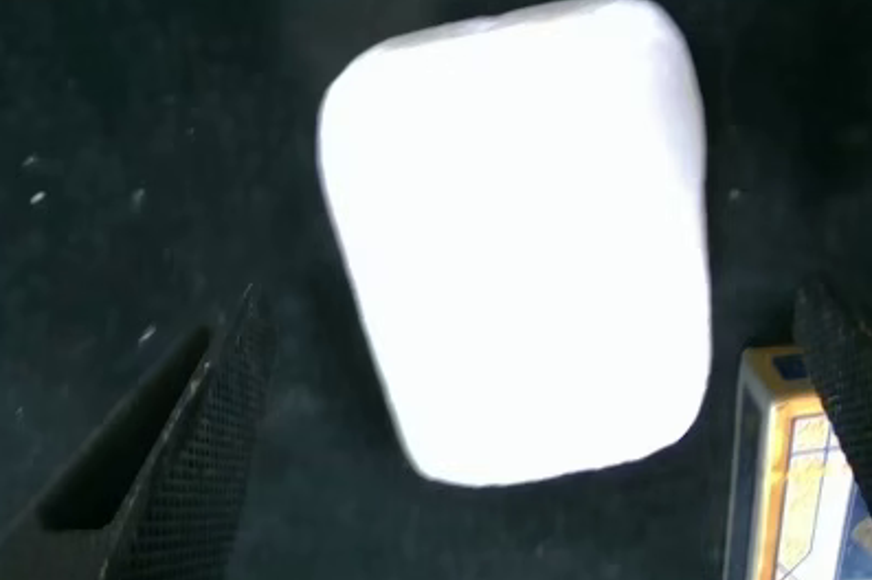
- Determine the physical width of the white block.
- 0.06m.
